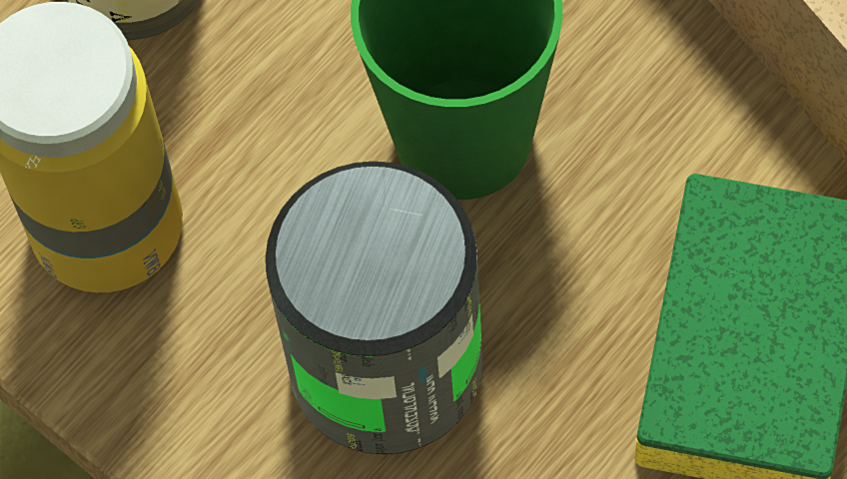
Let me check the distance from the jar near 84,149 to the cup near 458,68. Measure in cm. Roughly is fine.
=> ~19 centimetres
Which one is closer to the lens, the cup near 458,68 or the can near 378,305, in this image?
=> the can
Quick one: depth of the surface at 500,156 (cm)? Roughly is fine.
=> ~104 centimetres
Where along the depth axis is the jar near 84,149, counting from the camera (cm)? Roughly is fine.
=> ~95 centimetres
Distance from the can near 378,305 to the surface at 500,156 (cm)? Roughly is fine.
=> ~12 centimetres
